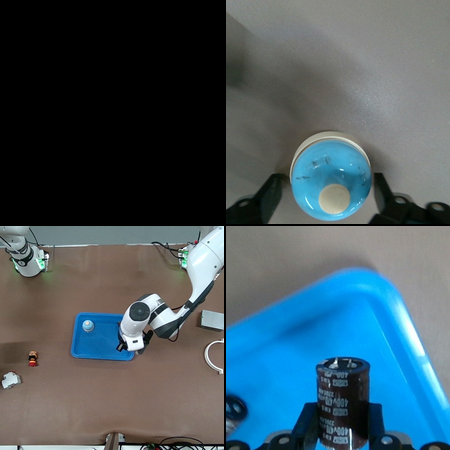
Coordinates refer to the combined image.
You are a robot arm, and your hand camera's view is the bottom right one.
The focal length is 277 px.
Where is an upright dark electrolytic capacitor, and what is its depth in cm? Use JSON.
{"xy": [341, 401], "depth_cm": 13.9}
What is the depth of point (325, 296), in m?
0.20
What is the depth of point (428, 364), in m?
0.21
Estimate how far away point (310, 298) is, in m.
0.20
